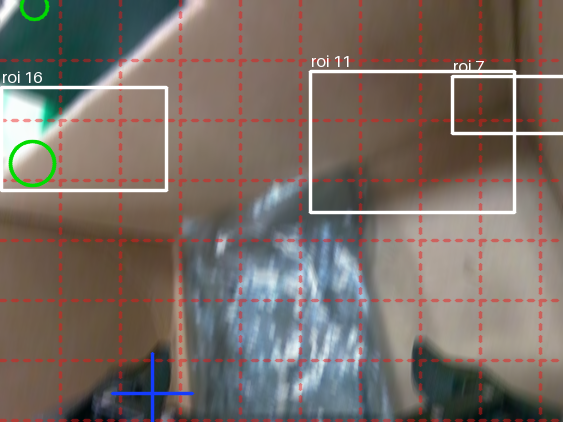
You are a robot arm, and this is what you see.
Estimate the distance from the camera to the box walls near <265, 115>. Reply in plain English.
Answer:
Looking through the camera, the box walls near <265, 115> are about 6.8 inches away.
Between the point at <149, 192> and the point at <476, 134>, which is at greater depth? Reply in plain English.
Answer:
Out of the point at <149, 192> and the point at <476, 134>, the one further from the camera is the point at <149, 192>.
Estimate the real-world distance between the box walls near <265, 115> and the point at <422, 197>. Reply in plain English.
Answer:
Between the box walls near <265, 115> and the point at <422, 197>, the distance is 4.5 inches.
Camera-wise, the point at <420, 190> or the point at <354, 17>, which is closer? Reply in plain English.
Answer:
Of the point at <420, 190> and the point at <354, 17>, nearest the camera position is the point at <354, 17>.
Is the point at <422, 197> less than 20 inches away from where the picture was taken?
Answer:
Yes
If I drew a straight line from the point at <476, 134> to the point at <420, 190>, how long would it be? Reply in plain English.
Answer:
In the real scene, the point at <476, 134> and the point at <420, 190> are separated by 1.8 inches, point to point.
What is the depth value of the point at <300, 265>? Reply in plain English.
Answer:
The range from the camera to the point at <300, 265> is 9.3 inches.
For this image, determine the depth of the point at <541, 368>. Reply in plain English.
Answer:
The point at <541, 368> sits 6.6 inches from the camera.
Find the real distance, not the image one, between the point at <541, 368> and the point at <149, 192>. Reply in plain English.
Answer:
The real-world distance between the point at <541, 368> and the point at <149, 192> is approximately 9.7 inches.
